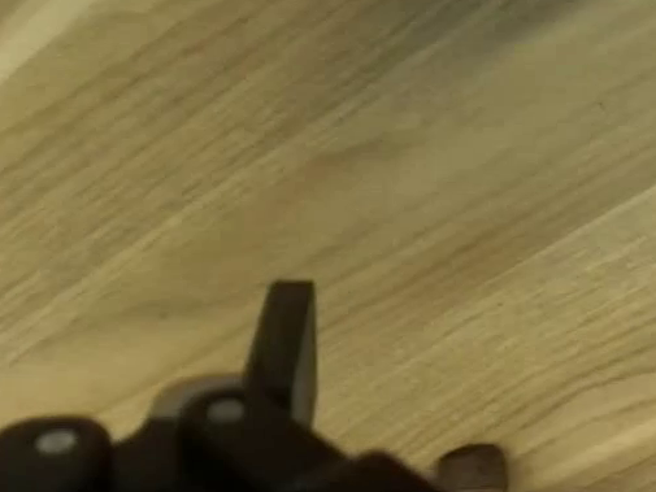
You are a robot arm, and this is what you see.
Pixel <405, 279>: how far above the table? 0 mm.
